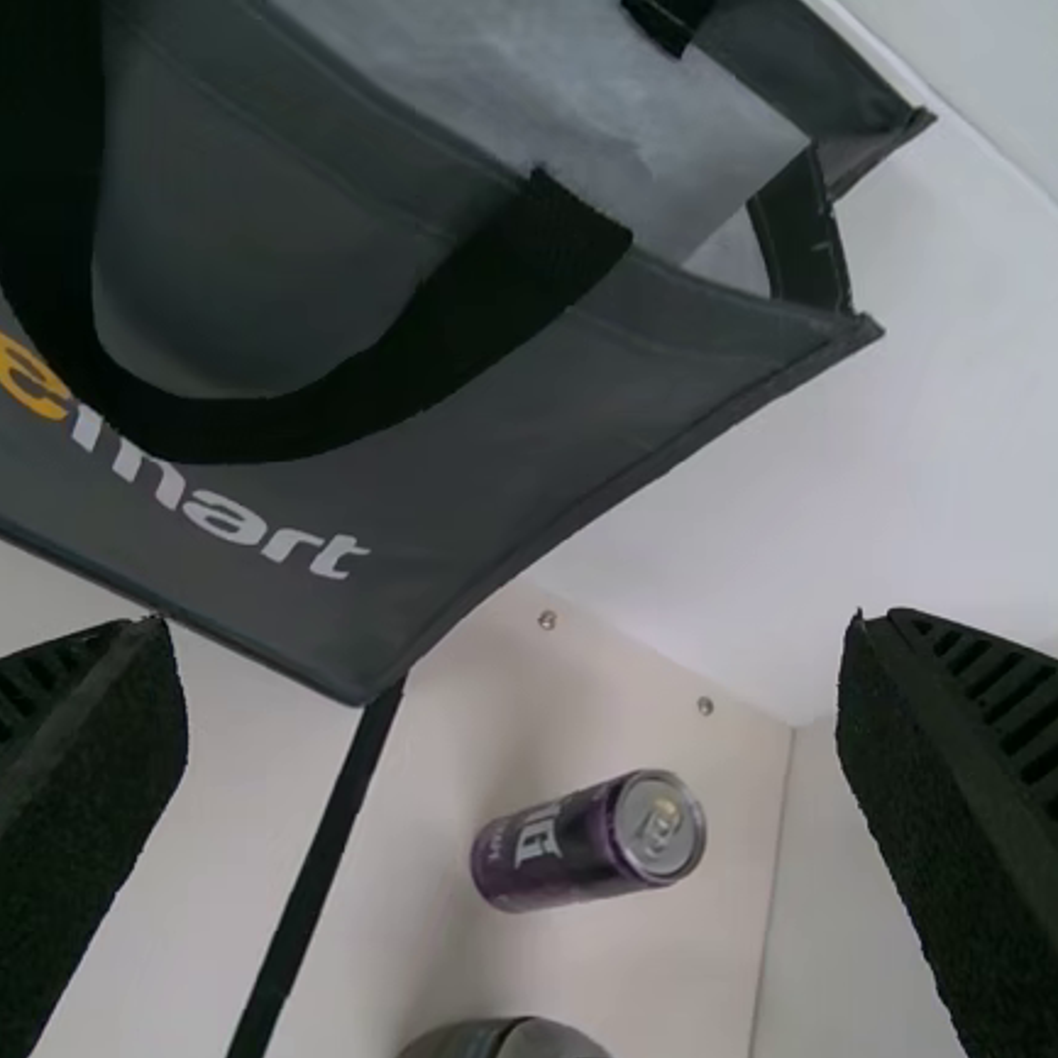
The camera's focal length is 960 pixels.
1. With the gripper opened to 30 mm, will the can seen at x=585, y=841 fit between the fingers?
no
